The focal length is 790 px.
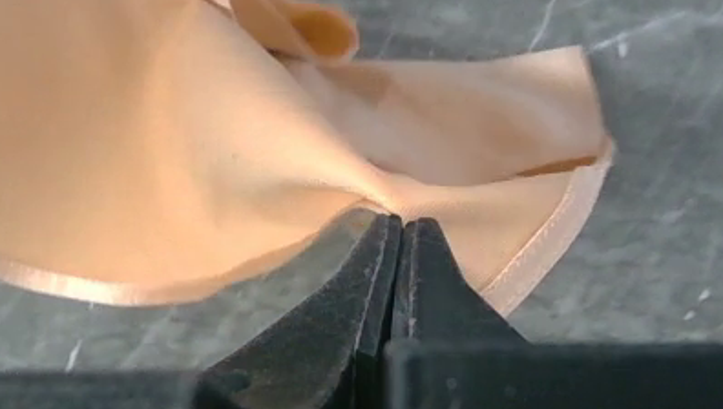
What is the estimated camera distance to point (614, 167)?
1.447 feet

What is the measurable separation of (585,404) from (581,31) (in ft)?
1.506

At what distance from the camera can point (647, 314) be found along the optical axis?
423 millimetres

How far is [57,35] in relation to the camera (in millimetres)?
284

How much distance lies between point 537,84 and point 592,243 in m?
0.095

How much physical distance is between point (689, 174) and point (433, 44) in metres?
0.166

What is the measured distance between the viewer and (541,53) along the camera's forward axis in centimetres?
45.7

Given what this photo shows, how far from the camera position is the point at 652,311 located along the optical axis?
42.3 cm

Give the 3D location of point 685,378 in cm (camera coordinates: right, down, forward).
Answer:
(1.3, 0.7, 3.2)

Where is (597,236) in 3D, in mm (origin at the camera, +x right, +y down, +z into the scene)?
(132, 18, 434)

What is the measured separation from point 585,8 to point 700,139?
0.104 metres

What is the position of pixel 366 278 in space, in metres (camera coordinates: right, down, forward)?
(0.001, 0.010, 0.110)

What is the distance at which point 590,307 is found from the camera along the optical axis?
1.399 ft

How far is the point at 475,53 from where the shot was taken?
46.2 centimetres

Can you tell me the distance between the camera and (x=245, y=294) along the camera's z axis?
0.442 m

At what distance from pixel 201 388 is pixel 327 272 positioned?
1.330 feet

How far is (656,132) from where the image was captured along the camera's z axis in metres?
0.444
